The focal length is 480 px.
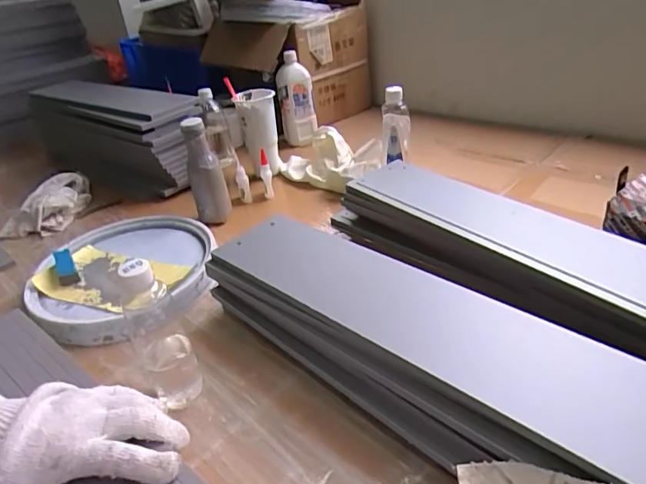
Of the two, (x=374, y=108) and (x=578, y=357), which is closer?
(x=578, y=357)

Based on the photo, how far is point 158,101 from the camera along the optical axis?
1.176 m

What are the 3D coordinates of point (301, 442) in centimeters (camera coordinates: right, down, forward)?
(-2.3, 21.8, 51.9)

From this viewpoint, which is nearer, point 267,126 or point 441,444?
point 441,444

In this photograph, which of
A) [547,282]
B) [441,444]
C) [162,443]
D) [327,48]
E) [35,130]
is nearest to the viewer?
[162,443]

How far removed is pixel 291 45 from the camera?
1.205 m

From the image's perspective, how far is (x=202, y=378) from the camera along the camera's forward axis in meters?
0.611

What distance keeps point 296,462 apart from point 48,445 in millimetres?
243

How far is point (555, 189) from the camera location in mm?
931

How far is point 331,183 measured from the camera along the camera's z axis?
99.0cm

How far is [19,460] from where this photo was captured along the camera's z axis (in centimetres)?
33.9

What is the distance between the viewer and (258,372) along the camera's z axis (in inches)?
24.32

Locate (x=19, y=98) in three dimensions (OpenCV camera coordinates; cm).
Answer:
(-82.6, -39.0, 130.7)

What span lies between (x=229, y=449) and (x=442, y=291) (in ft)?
0.987

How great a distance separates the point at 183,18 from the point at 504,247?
1292mm

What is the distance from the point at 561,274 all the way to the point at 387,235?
1.046 ft

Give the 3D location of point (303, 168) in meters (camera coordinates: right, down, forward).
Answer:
(-0.044, -0.164, 1.071)

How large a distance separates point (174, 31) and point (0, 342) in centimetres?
128.9

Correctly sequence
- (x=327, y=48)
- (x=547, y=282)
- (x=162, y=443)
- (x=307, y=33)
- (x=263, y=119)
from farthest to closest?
1. (x=327, y=48)
2. (x=307, y=33)
3. (x=263, y=119)
4. (x=547, y=282)
5. (x=162, y=443)

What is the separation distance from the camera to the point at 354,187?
844mm

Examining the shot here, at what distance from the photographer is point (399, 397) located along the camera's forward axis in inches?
19.39

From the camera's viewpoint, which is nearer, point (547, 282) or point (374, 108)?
point (547, 282)

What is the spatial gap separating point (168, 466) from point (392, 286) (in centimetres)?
36.3
